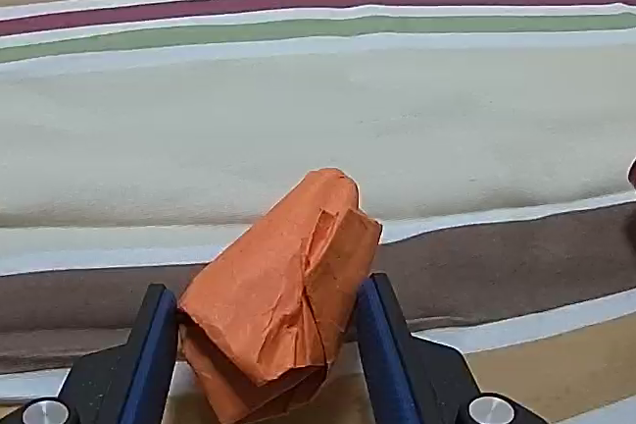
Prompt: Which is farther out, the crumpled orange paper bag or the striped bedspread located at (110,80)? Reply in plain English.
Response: Given the crumpled orange paper bag and the striped bedspread, the farther one from the lens is the striped bedspread.

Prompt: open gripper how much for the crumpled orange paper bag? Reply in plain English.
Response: The physical width of the crumpled orange paper bag comes out to 3.2 cm.

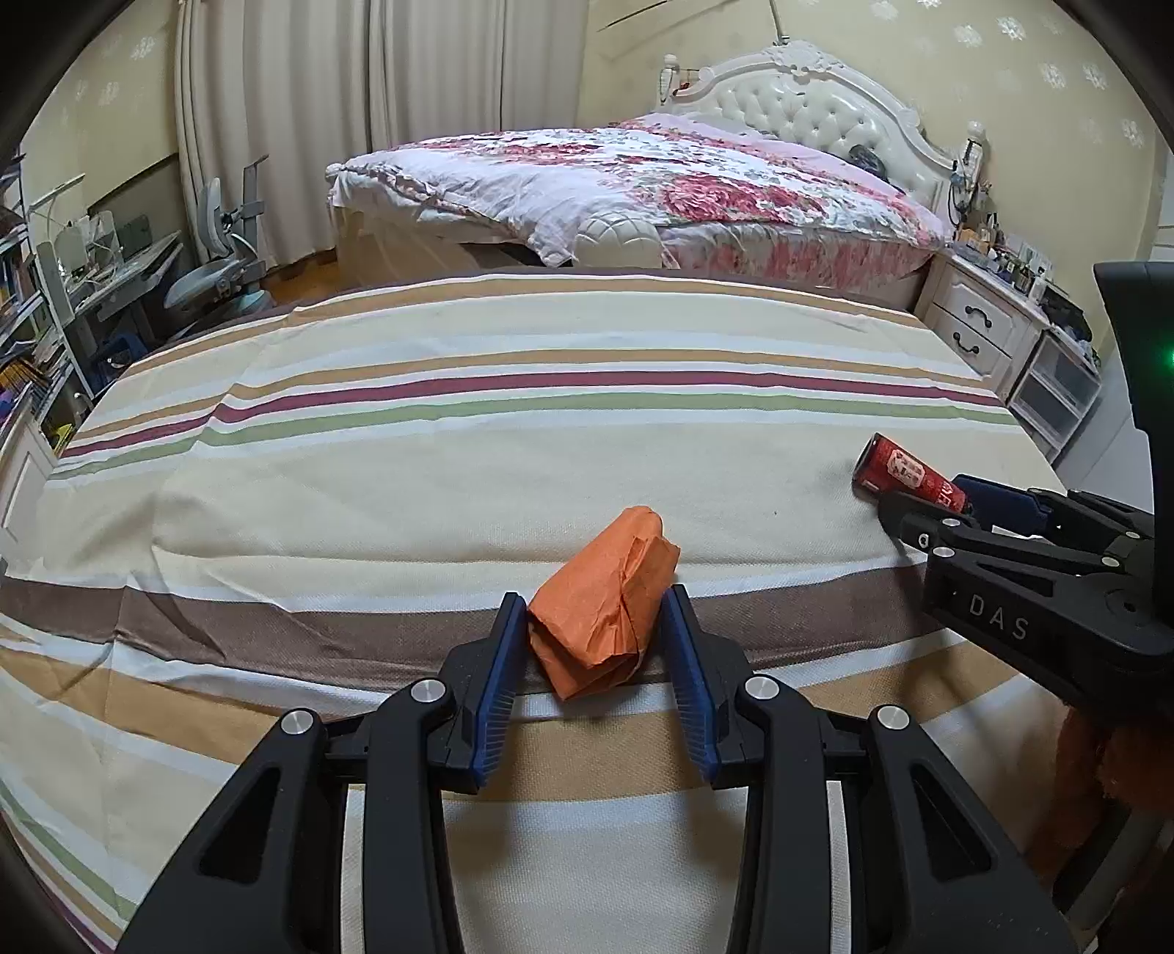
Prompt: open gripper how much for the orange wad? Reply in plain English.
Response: The physical width of the orange wad comes out to 3.2 cm.

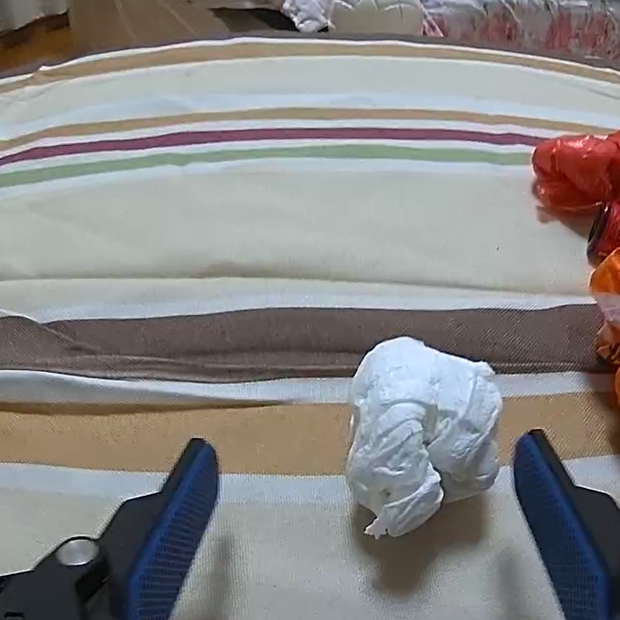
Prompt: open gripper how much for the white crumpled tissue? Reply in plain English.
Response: The physical width of the white crumpled tissue comes out to 3.5 cm.

